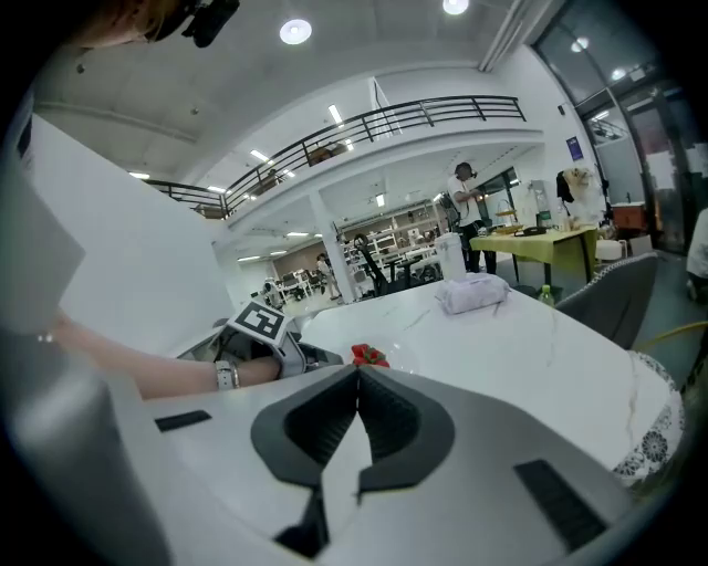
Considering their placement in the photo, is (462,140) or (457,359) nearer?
(457,359)

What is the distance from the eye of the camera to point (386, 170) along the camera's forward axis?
3.172m

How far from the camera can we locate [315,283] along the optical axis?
594.9 cm

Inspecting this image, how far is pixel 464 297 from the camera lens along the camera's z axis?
1.275 ft

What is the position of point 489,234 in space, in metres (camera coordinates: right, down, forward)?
(1.571, -0.575, 1.640)

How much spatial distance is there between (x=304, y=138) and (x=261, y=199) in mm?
1693

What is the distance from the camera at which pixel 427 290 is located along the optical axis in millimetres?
660

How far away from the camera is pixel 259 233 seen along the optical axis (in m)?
4.524

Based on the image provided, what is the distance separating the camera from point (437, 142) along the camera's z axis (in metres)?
2.540

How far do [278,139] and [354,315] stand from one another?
23.170 ft

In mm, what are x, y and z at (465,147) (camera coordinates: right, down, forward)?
(2239, -2818, 2530)

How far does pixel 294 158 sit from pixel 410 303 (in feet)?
15.002

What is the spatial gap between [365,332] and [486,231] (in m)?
2.023

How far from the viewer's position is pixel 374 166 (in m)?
2.869

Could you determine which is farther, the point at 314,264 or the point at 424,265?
the point at 314,264

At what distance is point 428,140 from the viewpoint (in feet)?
8.395

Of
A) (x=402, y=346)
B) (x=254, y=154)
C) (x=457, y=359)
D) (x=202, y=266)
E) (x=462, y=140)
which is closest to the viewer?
(x=457, y=359)
